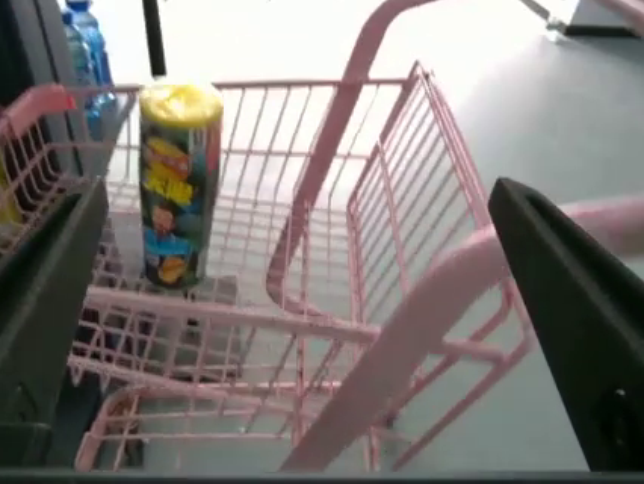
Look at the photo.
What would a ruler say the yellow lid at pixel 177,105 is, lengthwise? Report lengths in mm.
Maybe 64mm.
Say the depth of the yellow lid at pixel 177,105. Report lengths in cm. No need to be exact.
The yellow lid at pixel 177,105 sits about 39cm away.
